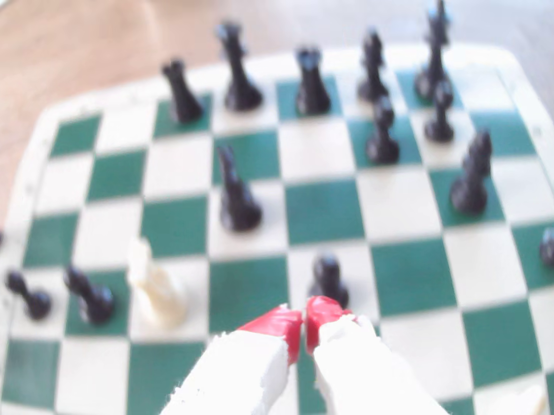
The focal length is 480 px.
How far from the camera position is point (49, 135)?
11.01 inches

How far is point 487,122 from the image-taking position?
244mm

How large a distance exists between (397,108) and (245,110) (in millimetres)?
86

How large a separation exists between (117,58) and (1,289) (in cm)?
18.8

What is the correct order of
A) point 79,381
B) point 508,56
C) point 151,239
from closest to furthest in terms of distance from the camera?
1. point 79,381
2. point 151,239
3. point 508,56

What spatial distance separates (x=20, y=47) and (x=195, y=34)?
0.193 metres

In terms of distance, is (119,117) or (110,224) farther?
(119,117)

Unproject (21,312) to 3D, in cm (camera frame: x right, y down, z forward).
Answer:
(-13.1, 5.4, 20.8)

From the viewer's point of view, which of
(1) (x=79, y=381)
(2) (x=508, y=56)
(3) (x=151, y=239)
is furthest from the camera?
(2) (x=508, y=56)

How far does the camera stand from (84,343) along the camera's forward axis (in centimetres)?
19.6

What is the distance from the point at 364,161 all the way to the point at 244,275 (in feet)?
0.276

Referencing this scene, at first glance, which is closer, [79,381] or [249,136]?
[79,381]

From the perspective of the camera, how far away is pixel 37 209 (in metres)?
0.245

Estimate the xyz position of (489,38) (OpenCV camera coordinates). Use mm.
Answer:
(156, -125, 292)

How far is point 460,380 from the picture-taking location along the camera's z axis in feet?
0.554

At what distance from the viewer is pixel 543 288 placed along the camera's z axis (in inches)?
7.30

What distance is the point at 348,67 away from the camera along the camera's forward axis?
0.909ft

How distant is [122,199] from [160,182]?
0.073ft

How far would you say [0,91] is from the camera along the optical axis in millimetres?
327

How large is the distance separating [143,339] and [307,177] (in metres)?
0.111

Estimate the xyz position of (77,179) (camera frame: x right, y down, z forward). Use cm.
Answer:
(-11.5, -1.7, 25.3)

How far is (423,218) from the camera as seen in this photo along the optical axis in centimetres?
21.5

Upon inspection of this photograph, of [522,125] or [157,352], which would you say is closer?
[157,352]
